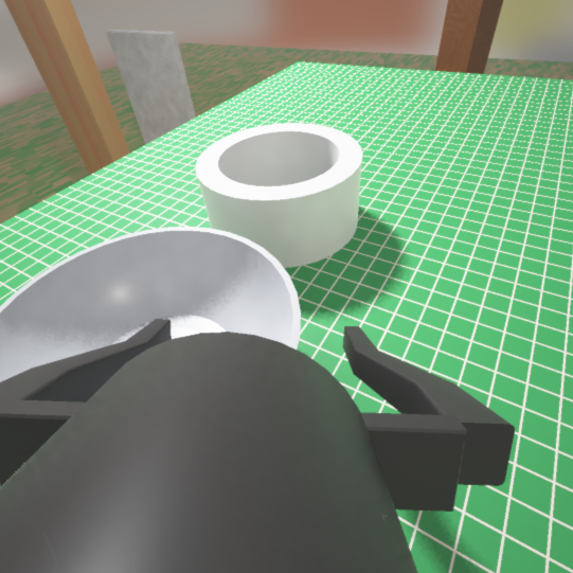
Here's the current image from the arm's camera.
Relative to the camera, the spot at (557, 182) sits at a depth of 27 cm.
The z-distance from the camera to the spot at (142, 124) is 203 cm.
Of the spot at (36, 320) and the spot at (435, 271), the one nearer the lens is the spot at (36, 320).
